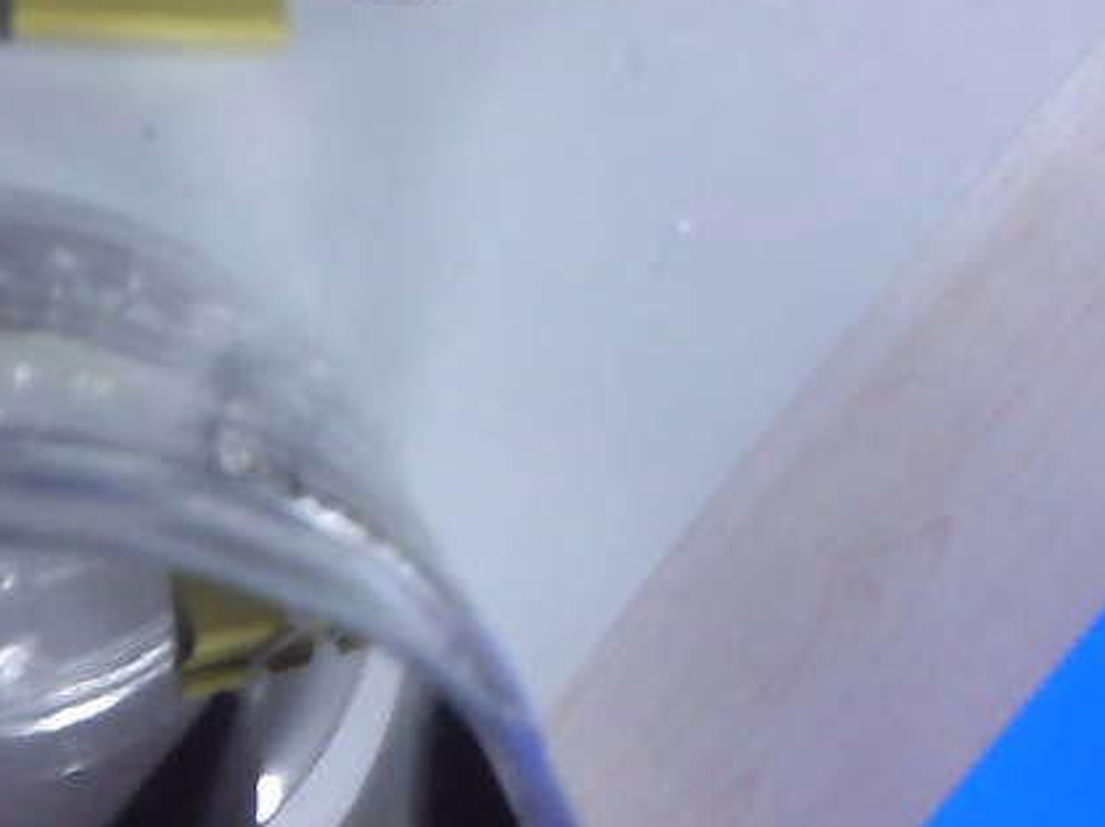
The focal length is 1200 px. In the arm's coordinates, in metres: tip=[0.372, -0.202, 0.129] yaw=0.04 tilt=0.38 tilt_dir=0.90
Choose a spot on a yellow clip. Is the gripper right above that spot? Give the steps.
Yellow clip: at (231, 627)
Spot straight below the gripper: (279, 491)
Offset right in the picture ≈ -0.007 m
Offset up in the picture ≈ -0.014 m
Picture right, in the arm's axes = (cos(yaw), sin(yaw)) = (cos(0.04), sin(0.04)) = (0.999, 0.040)
Picture up, in the arm's axes = (-sin(yaw), cos(yaw)) = (-0.040, 0.999)
Move = offset right * picture right + offset up * picture up = -0.007 * (0.999, 0.040) + (-0.014) * (-0.040, 0.999) = (-0.006, -0.014) m
Goal = tip + move = (0.372, -0.202) + (-0.006, -0.014) = (0.366, -0.216) m
Length of the move = sqrt((-0.006)^2 + (-0.014)^2) = 0.015 m
Lined up (within 0.02 m)? 0.015 < 0.02, so yes
